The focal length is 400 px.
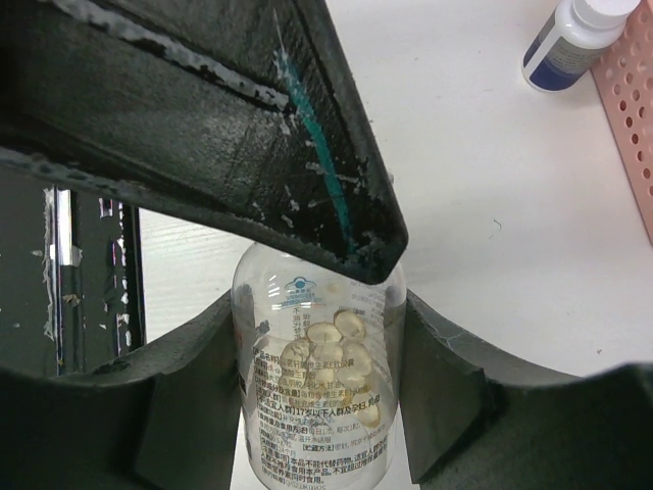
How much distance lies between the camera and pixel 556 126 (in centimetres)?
34.4

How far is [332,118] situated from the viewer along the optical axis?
0.063 meters

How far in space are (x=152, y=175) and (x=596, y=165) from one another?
0.379 m

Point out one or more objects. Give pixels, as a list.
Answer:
- clear bottle [317, 409]

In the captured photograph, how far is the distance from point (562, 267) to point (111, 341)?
37.7 centimetres

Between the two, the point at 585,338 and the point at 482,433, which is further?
the point at 585,338

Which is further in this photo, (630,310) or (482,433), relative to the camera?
(630,310)

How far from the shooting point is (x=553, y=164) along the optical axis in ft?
1.108

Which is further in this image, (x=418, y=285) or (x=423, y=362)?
(x=418, y=285)

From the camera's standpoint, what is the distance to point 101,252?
0.344 metres

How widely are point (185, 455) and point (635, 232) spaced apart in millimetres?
379

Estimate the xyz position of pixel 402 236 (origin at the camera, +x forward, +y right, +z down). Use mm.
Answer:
(72, 14, -2)

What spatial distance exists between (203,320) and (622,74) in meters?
0.372

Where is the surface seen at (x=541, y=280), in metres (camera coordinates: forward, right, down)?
(0.322, 0.175, 0.028)

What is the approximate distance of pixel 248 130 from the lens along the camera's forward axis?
0.208 feet

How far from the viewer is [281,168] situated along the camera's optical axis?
6.6 cm

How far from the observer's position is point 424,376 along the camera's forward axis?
97 mm

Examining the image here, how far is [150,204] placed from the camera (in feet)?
0.214
